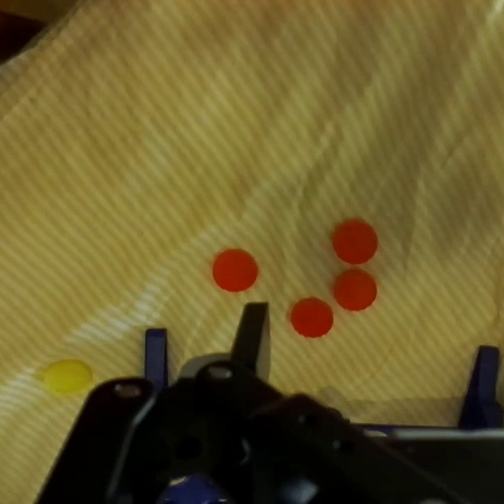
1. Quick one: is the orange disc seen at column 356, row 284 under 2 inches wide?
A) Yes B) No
A
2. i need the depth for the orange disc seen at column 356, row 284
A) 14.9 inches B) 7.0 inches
A
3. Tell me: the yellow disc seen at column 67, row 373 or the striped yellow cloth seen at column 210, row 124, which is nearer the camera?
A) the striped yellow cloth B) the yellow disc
A
